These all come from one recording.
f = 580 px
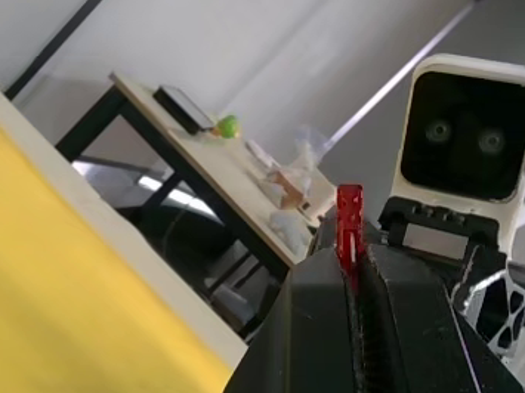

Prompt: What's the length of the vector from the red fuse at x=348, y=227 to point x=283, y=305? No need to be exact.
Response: ~2 centimeters

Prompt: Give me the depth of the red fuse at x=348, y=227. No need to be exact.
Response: ~9 centimeters

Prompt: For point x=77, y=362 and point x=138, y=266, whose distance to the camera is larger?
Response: point x=138, y=266

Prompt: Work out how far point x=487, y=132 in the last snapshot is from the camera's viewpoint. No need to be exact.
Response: ~19 centimeters

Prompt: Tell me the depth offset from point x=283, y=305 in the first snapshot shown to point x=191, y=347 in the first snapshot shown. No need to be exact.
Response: ~48 centimeters

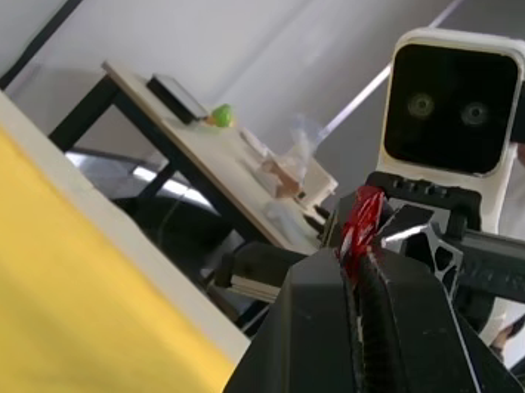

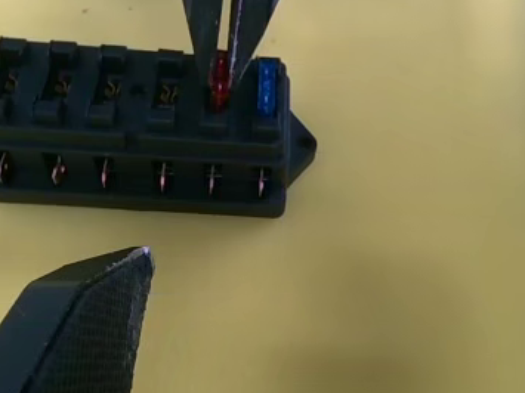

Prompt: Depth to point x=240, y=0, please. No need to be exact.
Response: ~16 centimeters

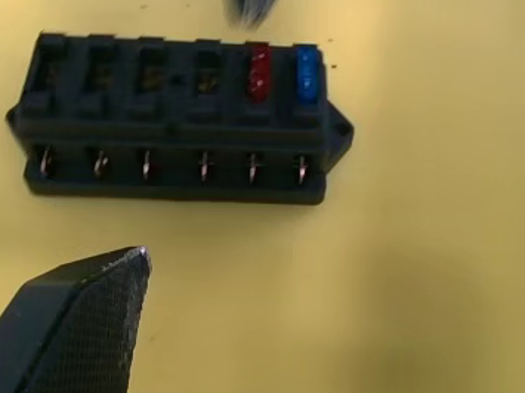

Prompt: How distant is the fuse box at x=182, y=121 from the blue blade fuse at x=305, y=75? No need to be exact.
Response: ~4 centimeters

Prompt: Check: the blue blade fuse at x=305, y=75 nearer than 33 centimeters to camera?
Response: yep

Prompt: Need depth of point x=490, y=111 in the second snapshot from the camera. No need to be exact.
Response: ~18 centimeters

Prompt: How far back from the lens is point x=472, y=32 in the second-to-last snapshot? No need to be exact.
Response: ~24 centimeters

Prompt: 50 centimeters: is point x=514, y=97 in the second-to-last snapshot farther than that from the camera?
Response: nope

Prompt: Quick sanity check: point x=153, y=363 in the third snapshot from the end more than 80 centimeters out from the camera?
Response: nope

